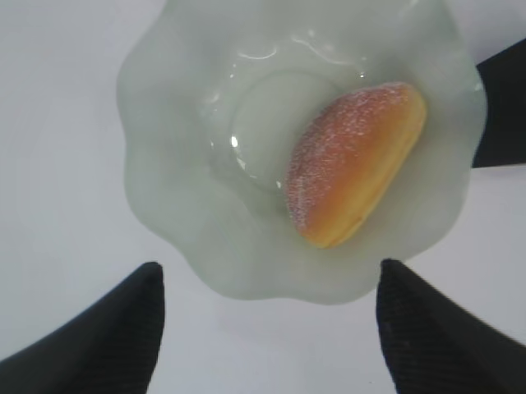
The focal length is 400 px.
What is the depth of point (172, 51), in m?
0.248
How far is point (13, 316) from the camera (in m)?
0.291
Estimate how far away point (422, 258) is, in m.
0.295
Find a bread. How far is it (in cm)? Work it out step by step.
Pixel: (348, 158)
Edges: (299, 230), (397, 83)
Size in pixels = sqrt((397 - 299)^2 + (230 - 83)^2) = 177 px
True size ≈ 11.0 cm
Distance from the camera = focal length * true size / size in pixels = 400 * 11.0 / 177 = 24.9 cm
